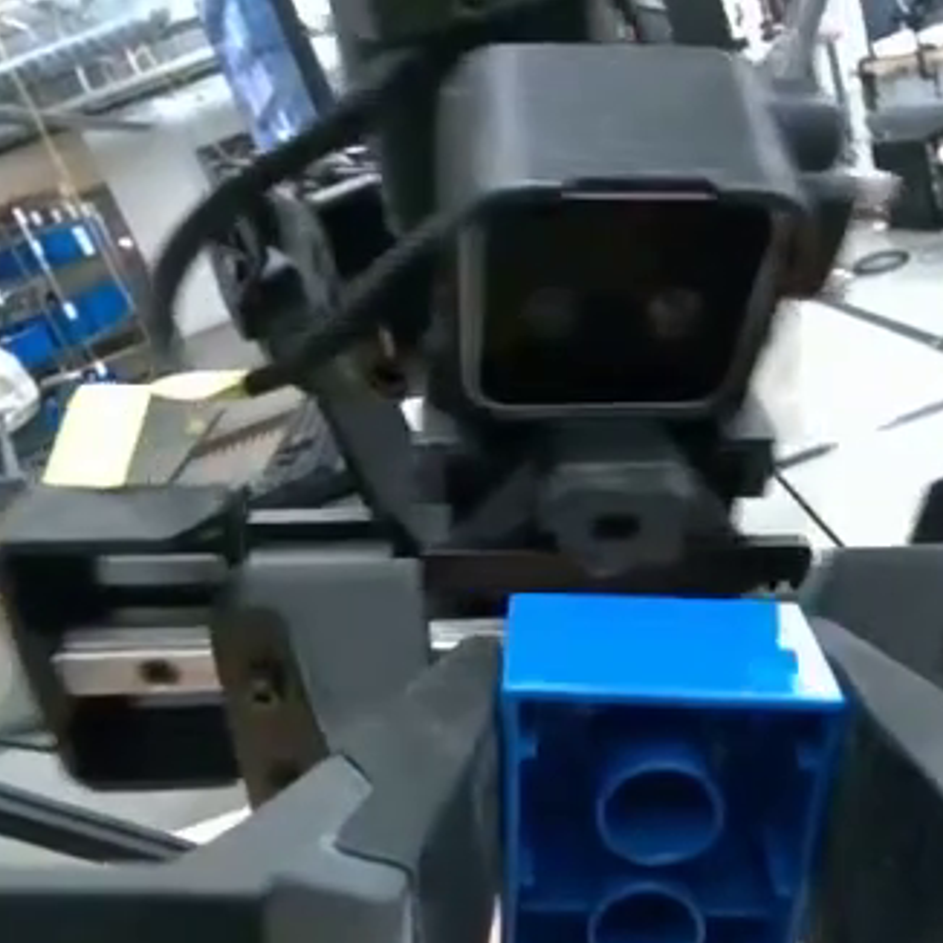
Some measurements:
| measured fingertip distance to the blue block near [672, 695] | 0.025 meters |
